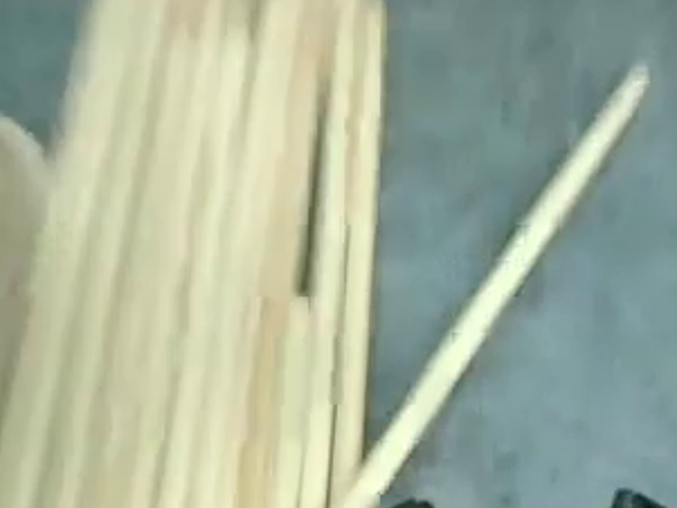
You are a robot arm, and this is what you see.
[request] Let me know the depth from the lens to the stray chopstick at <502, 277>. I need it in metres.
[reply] Close to 0.21 m.
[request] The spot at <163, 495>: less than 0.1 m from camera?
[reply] no
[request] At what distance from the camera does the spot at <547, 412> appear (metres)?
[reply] It's about 0.20 m away.
